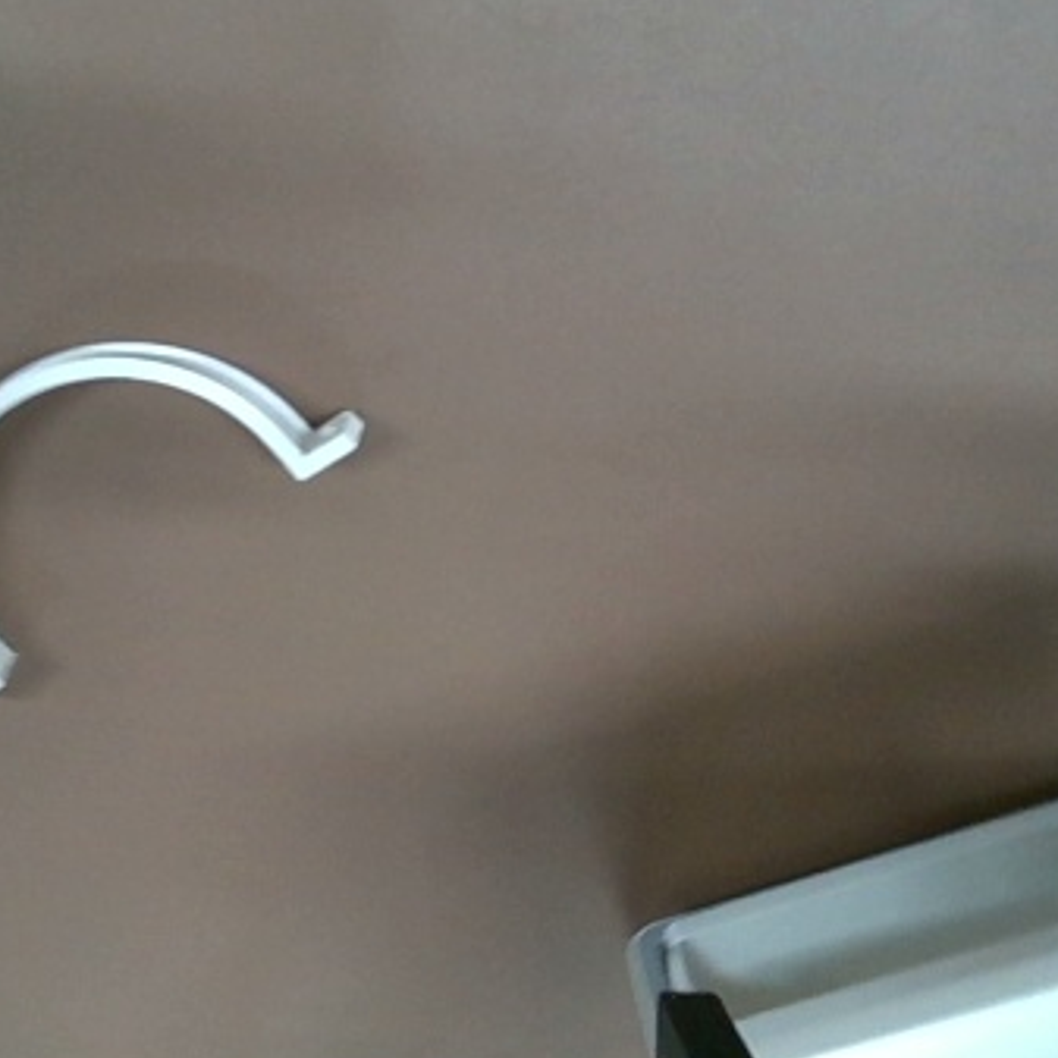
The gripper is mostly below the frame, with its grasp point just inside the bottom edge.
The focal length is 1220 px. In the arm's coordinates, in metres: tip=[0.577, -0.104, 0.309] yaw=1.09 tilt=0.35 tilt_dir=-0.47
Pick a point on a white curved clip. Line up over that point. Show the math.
White curved clip: at (302, 450)
Spot straight below the gripper: (342, 367)
Error right in the image ≈ -0.014 m
Error up in the image ≈ -0.024 m
Image right, in the arm's axes = (cos(yaw), sin(yaw)) = (cos(1.09), sin(1.09)) = (0.462, 0.887)
Image up, in the arm's axes = (-sin(yaw), cos(yaw)) = (-0.887, 0.462)
Move = error right * image right + error up * image up = -0.014 * (0.462, 0.887) + (-0.024) * (-0.887, 0.462) = (0.015, -0.024) m
New position = tip + move = (0.577, -0.104) + (0.015, -0.024) = (0.592, -0.128) m
Length of the move = sqrt(0.015^2 + (-0.024)^2) = 0.028 m
Lined up to begin with (within 0.02 m)? 0.028 >= 0.02, so no
